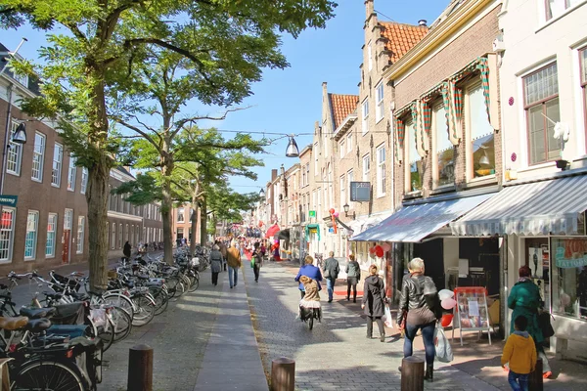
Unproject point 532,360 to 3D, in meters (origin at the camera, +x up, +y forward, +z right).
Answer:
(-1.91, 5.29, 2.78)

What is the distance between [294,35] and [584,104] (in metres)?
5.07

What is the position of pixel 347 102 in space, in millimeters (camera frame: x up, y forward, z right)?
(6270, 30578, 3644)

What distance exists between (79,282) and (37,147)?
14.5 m

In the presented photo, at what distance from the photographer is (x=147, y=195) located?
22625 millimetres

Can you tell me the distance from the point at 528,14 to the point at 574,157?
314 centimetres

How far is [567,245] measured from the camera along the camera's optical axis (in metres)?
7.82

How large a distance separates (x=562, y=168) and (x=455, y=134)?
3.72 metres

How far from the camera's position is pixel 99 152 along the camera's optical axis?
8.88 m

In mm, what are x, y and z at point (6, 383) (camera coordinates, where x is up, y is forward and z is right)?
(-1596, 3861, -2433)

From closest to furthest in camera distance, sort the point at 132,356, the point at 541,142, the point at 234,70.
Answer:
the point at 132,356 → the point at 541,142 → the point at 234,70

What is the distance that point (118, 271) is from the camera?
48.4 ft

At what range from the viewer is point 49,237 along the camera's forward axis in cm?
2403

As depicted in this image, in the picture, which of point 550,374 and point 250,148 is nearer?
point 550,374

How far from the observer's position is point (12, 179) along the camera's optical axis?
19328 millimetres

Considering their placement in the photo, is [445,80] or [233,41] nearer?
[233,41]

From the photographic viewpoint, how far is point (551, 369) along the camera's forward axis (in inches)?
274

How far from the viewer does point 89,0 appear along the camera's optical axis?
7645mm

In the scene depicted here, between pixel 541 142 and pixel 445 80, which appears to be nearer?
pixel 541 142

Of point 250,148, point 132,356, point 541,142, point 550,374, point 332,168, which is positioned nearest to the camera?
point 132,356

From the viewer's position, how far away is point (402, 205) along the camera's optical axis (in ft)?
48.0

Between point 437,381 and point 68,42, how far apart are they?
8.21 m

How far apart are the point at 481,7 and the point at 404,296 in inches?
295
